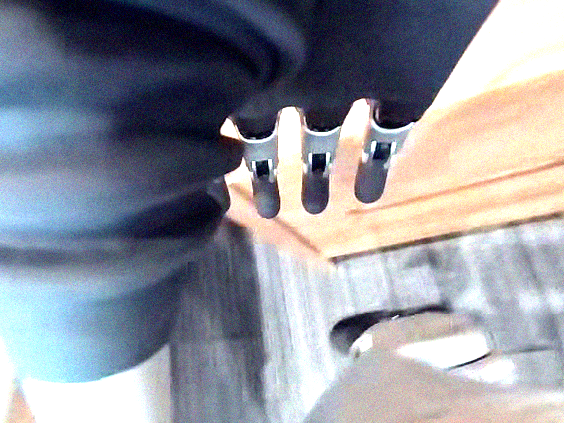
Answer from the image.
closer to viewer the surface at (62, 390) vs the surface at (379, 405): surface at (62, 390)
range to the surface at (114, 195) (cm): 7
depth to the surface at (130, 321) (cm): 11
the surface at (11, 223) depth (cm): 7
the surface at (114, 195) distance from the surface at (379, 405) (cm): 26
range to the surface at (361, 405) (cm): 26
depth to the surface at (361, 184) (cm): 18
